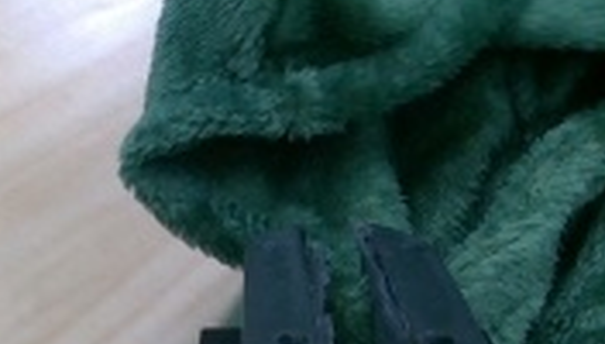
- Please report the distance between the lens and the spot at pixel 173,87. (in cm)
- about 11.7 cm
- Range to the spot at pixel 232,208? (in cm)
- about 11.8 cm
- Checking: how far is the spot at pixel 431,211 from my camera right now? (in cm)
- about 13.5 cm
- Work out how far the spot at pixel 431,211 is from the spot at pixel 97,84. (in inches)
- about 6.5 in
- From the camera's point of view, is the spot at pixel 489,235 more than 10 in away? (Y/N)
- N
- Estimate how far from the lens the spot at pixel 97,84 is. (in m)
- about 0.263 m
